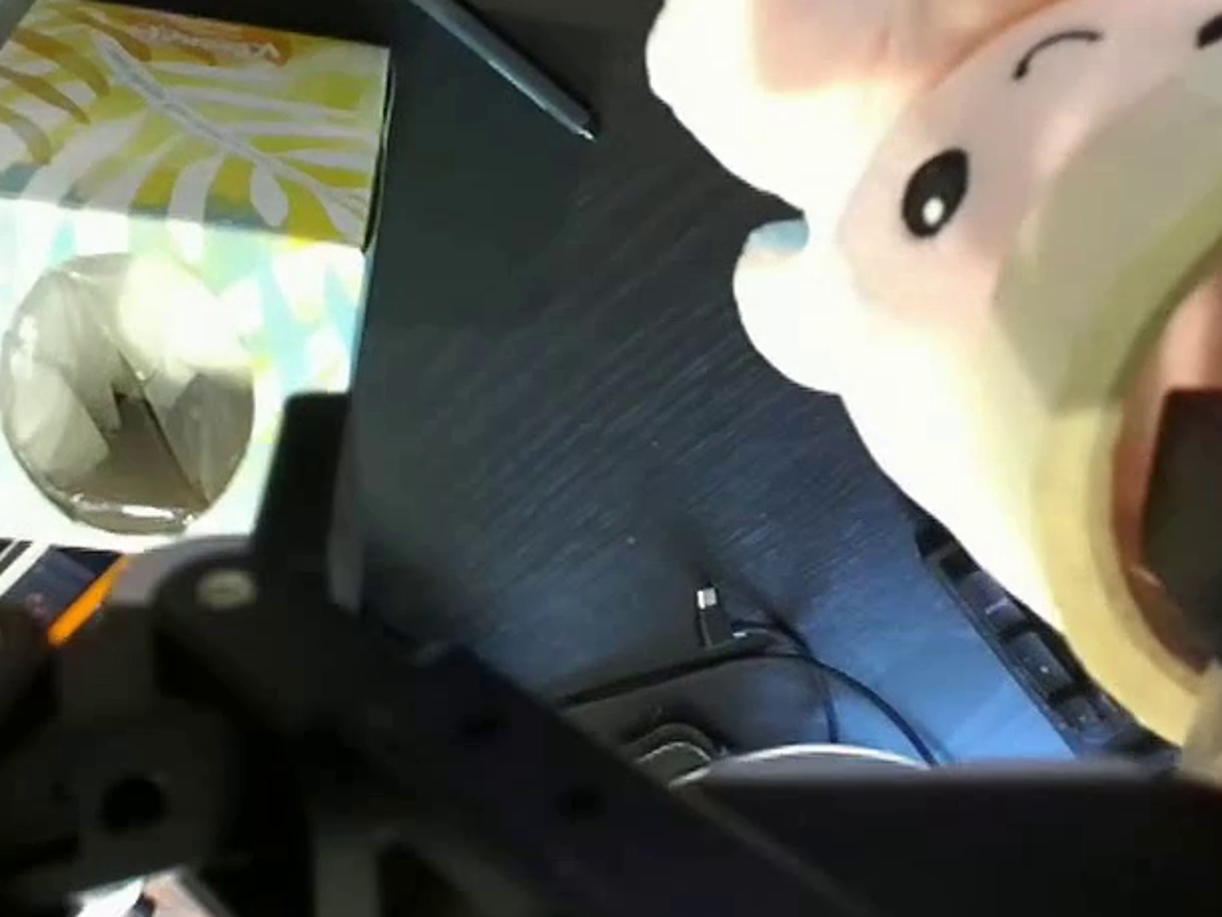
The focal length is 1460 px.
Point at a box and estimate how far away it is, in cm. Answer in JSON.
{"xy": [136, 192], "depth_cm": 36.8}
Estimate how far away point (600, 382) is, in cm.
54.6
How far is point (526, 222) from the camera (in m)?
0.508
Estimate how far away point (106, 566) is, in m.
0.520
